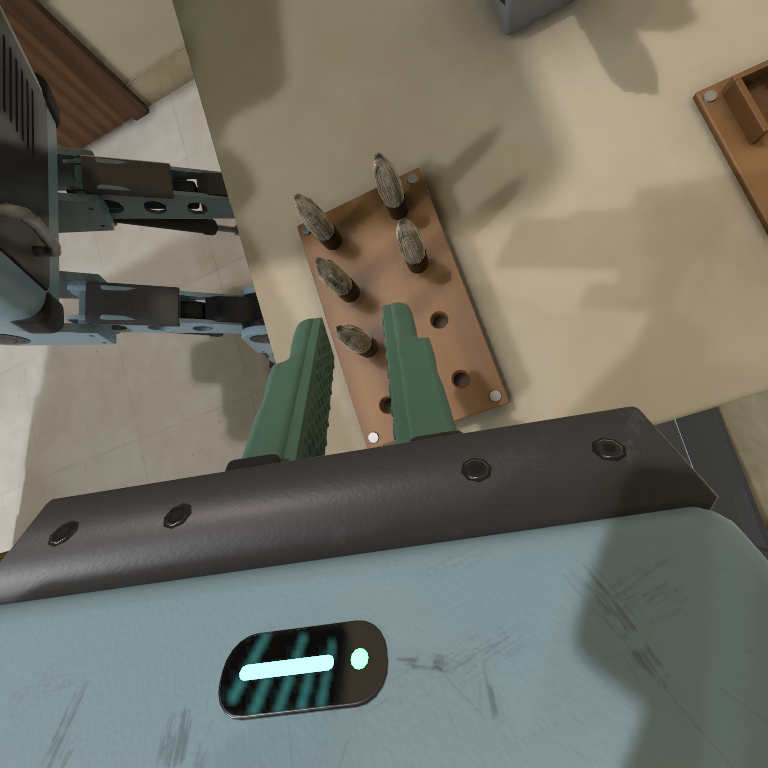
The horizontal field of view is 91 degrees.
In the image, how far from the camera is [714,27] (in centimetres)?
20.5

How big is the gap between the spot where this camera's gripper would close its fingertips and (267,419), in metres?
0.063

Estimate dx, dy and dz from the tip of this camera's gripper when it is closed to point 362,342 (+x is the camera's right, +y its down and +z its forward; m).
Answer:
(0.000, -0.001, 0.042)

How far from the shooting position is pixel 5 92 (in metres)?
0.386

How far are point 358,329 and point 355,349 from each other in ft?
0.038

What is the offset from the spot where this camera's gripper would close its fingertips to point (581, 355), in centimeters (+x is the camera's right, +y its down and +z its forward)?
(12.0, 0.5, 5.6)

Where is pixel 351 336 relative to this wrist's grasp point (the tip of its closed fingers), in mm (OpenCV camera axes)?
(-5, -2, 30)

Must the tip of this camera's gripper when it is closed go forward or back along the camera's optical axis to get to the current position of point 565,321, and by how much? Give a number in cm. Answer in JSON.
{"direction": "forward", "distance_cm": 6.0}

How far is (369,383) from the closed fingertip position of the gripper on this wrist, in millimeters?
72

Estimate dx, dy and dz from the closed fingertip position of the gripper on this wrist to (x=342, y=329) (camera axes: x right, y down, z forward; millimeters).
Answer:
(-9, -5, 25)

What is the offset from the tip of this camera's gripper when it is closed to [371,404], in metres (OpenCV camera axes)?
(0.003, 0.033, 0.068)

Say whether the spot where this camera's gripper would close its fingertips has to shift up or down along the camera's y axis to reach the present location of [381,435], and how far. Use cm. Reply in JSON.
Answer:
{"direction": "down", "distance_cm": 5.0}

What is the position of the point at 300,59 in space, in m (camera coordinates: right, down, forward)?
(-0.060, -0.232, 0.268)

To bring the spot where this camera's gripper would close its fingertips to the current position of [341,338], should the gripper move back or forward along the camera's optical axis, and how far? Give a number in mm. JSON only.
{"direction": "forward", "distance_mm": 29}

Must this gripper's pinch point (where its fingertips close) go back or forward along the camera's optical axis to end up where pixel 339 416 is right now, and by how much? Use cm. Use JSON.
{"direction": "forward", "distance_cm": 8.7}

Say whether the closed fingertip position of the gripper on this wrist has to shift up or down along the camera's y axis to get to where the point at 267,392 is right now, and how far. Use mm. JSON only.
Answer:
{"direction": "down", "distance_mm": 23}

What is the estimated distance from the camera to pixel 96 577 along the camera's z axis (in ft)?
0.186

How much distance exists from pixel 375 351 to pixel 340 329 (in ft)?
0.140

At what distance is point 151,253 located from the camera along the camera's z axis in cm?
130.1
